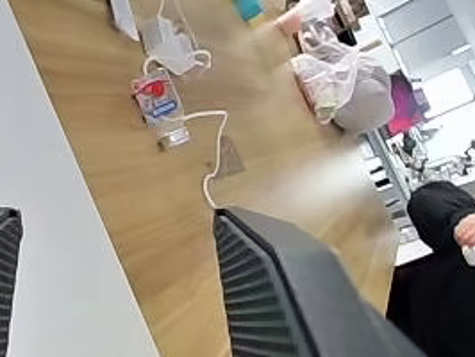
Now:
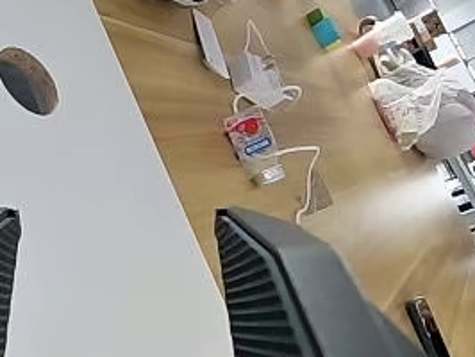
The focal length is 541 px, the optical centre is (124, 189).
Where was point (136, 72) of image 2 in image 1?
[36, 27]
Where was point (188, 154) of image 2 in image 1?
[88, 112]
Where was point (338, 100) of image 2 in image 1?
[259, 73]
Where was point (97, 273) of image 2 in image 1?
out of view
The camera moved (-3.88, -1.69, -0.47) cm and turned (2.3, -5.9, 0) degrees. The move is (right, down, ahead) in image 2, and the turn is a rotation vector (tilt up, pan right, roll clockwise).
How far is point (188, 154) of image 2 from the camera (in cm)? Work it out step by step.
Match in image 1: (88, 112)
Lens distortion: small
Corrected for the turn = (88, 112) rotated by (-2.3, 5.9, 0) degrees = (144, 134)
Parallax in x = 144 - 188 = -44 px
Pixels from centre = 144 - 124 = 20 px
Depth = (focal length * move right - pixels from centre * move ahead) / parallax = (541 * (-3.88) - 20 * (-0.47)) / (-44) = (-2099.08 - (-9.4)) / (-44) = -2089.68 / (-44) = 47.5 cm
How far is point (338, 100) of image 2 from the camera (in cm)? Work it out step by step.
Match in image 1: (259, 73)
Lens distortion: small
Corrected for the turn = (259, 73) rotated by (-2.3, 5.9, 0) degrees = (319, 92)
Parallax in x = 319 - 338 = -19 px
Pixels from centre = 319 - 124 = 195 px
Depth = (focal length * move right - pixels from centre * move ahead) / parallax = (541 * (-3.88) - 195 * (-0.47)) / (-19) = (-2099.08 - (-91.65)) / (-19) = -2007.43 / (-19) = 105.7 cm
